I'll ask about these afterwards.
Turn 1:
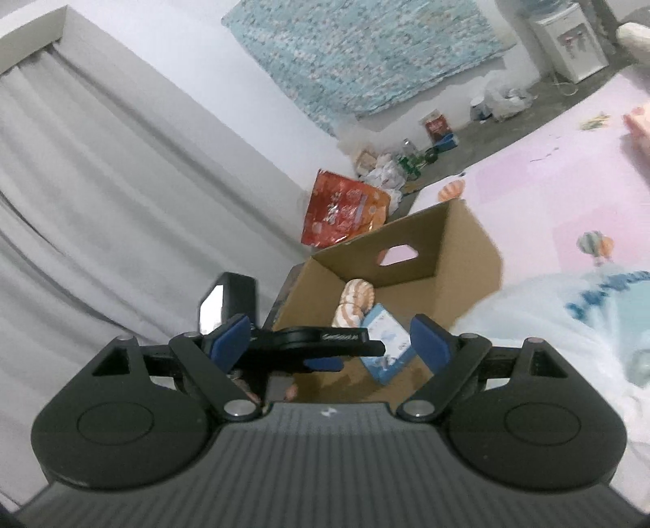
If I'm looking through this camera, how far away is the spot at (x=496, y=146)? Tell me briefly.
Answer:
About 1.27 m from the camera.
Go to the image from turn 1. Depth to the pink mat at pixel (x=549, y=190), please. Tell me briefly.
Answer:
It's 0.36 m away.
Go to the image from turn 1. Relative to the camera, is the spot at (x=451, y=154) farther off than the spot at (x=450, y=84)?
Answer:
yes
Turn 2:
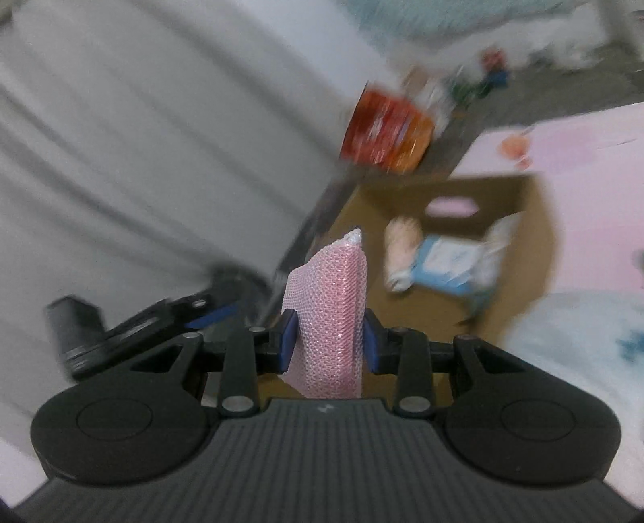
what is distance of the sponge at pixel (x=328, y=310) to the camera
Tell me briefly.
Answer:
Its depth is about 0.12 m.
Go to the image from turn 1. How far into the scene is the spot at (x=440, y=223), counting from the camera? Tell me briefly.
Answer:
I'd estimate 0.34 m.
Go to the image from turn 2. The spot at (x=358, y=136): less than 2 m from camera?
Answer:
yes
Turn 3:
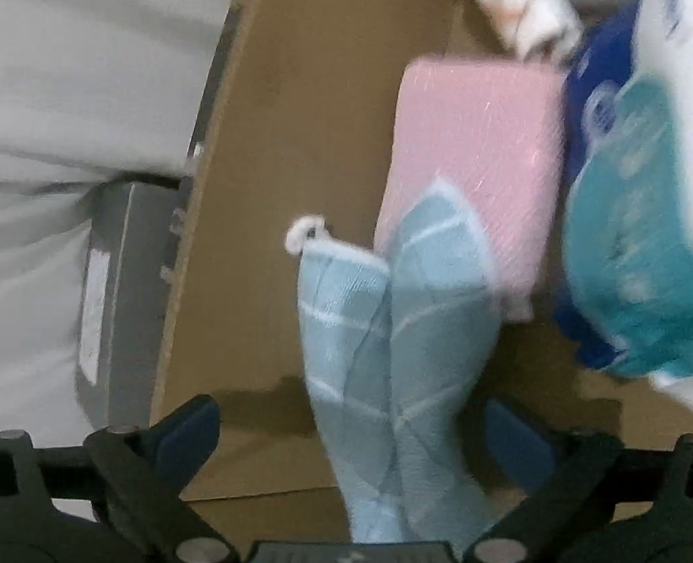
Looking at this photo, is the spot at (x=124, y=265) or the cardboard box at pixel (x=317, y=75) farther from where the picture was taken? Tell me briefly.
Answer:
The spot at (x=124, y=265).
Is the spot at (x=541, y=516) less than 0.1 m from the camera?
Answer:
yes
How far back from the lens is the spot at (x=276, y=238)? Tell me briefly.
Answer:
Its depth is about 0.21 m.
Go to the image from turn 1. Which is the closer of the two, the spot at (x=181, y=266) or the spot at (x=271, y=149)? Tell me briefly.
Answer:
The spot at (x=181, y=266) is closest.
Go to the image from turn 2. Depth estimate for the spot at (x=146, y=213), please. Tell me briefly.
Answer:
It's roughly 1.12 m from the lens.
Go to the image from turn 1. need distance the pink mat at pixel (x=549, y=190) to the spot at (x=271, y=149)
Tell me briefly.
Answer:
Best guess: 1.66 m.
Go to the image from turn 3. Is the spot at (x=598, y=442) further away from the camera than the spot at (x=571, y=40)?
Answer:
no
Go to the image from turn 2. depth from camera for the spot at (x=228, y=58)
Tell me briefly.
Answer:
It's about 1.16 m away.
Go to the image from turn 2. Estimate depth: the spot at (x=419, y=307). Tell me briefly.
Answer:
It's roughly 0.40 m from the lens.
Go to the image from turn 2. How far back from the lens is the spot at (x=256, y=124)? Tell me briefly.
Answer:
The camera is 1.33 m from the spot at (x=256, y=124).
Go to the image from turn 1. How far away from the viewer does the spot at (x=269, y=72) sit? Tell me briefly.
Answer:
It's 1.43 m away.
